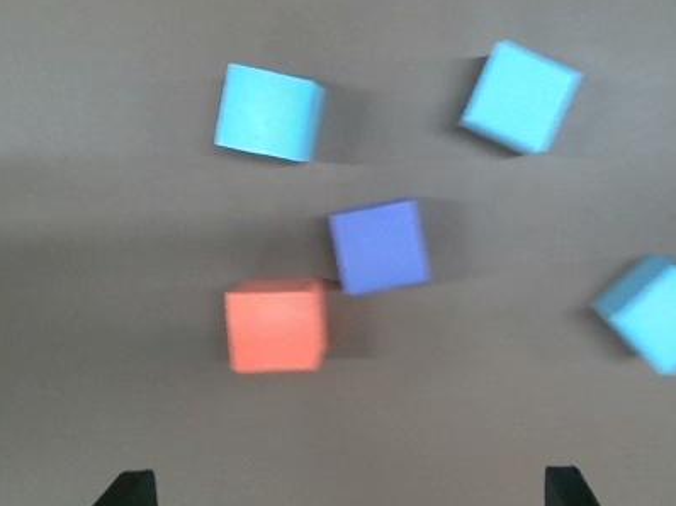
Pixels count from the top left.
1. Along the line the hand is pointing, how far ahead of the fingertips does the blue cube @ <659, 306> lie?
30.7 cm.
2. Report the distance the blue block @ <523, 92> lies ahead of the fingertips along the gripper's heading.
31.0 cm.
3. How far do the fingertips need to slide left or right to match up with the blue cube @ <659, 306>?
Right 20.5 cm.
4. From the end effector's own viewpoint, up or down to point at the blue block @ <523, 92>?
Up.
